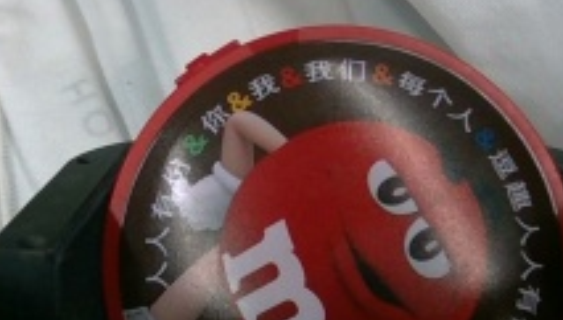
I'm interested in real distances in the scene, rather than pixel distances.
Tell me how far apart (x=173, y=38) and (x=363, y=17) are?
70 mm

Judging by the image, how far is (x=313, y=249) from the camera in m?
0.07

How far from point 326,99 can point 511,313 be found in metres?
0.04

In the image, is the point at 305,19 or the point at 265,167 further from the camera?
the point at 305,19

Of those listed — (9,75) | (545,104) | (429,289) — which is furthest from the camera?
(9,75)

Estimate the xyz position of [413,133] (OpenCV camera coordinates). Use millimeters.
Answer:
(17, -3, 75)

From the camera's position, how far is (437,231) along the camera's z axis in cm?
7.5

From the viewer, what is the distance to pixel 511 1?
155mm

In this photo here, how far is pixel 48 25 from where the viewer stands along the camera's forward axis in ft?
0.61

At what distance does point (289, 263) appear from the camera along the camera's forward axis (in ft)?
0.24

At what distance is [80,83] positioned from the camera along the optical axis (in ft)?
0.60

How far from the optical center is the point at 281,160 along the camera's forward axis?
7.5 cm

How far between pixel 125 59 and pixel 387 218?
143 millimetres

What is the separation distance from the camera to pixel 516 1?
15.4cm

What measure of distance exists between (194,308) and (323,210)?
21 millimetres

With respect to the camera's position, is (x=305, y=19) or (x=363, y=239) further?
(x=305, y=19)

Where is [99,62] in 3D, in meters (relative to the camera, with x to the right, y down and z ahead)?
(-0.061, -0.033, 0.191)
